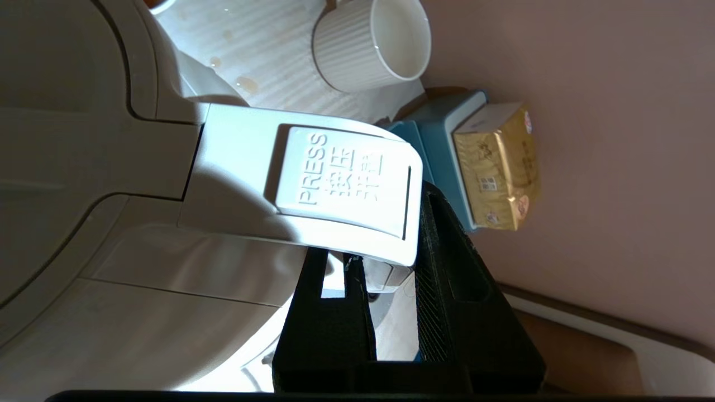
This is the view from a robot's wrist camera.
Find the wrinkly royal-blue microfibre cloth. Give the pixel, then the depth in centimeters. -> not found
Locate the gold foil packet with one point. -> (496, 167)
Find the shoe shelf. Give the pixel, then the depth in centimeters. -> not in view
